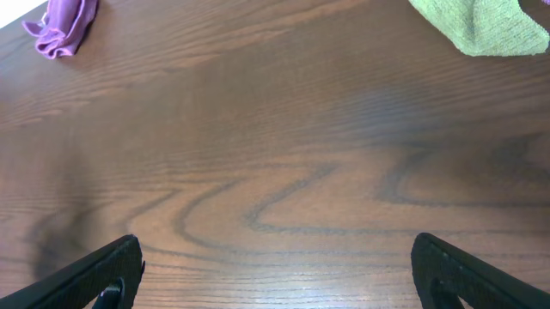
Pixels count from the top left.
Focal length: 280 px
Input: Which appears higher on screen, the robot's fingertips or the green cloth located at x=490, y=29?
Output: the green cloth located at x=490, y=29
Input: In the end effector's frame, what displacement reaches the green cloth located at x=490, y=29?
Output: right: 17.8 cm, up: 7.0 cm and forward: 17.9 cm
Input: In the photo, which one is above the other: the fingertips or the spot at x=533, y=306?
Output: the fingertips
